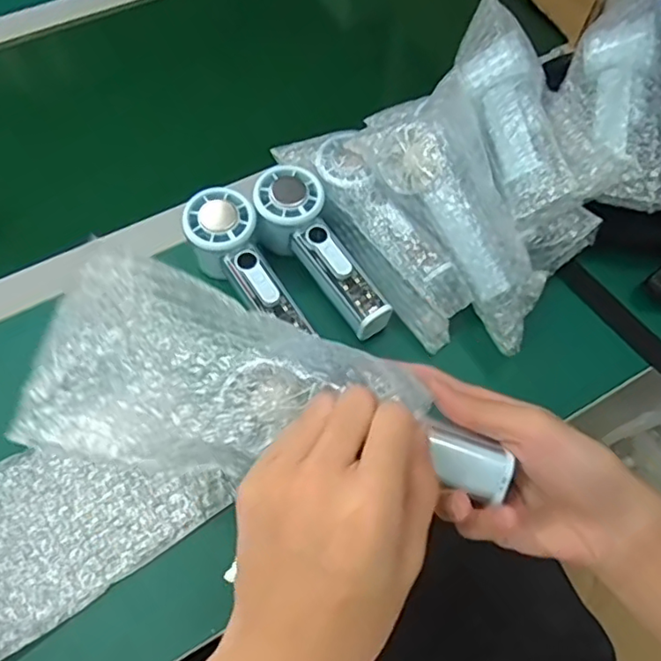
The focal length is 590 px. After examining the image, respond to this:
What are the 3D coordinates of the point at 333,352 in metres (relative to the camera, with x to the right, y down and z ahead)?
(0.002, 0.012, 0.308)

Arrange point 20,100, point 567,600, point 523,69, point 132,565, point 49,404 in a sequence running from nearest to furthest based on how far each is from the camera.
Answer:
1. point 49,404
2. point 132,565
3. point 567,600
4. point 523,69
5. point 20,100

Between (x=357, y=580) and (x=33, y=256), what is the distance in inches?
28.29

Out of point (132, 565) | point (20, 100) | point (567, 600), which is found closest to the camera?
point (132, 565)

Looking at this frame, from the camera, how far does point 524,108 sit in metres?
0.484

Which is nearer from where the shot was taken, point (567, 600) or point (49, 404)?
point (49, 404)

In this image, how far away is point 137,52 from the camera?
0.745 m

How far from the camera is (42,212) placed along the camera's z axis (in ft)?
2.542

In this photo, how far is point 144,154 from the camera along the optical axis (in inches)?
31.83

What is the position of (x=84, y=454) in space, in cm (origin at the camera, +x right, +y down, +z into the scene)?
(-12.9, 6.5, 30.8)

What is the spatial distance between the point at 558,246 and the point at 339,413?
309 millimetres

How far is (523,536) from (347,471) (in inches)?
5.44

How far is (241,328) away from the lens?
30.8 centimetres

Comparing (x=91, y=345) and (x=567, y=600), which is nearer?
(x=91, y=345)

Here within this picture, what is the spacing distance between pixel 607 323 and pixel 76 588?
17.79 inches

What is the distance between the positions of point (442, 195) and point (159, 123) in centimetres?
50.7

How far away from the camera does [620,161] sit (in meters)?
0.470

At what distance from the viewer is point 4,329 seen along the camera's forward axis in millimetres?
518

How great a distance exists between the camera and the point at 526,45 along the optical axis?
505 mm

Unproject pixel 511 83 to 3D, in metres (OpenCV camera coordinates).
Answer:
(0.150, -0.205, 0.489)

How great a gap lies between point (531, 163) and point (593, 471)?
0.266m

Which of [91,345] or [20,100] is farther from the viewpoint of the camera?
[20,100]

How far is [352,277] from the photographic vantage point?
1.539ft
